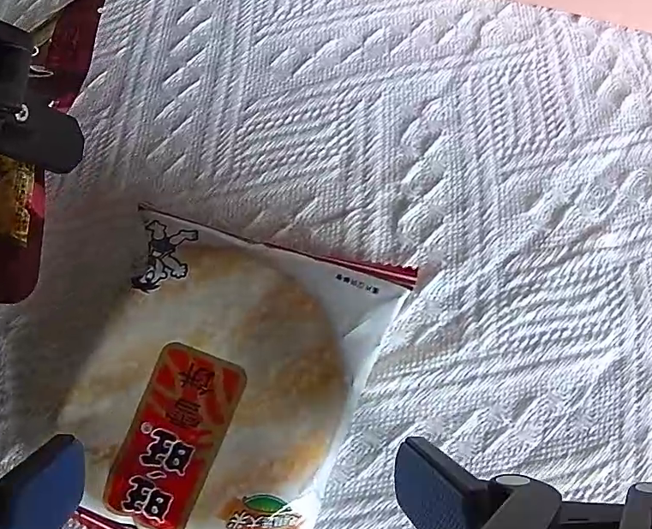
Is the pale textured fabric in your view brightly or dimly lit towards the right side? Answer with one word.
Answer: Brightly
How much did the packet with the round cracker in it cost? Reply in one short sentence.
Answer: I can't tell its cost from a photo.
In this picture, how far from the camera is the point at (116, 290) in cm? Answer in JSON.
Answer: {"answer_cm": 20.1}
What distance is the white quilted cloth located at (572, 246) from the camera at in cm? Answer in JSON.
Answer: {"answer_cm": 18.9}
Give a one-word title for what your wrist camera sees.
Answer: Snack
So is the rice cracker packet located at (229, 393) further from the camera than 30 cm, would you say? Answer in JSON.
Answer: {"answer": false}
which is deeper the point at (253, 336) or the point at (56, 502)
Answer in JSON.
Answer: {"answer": "point at (253, 336)"}
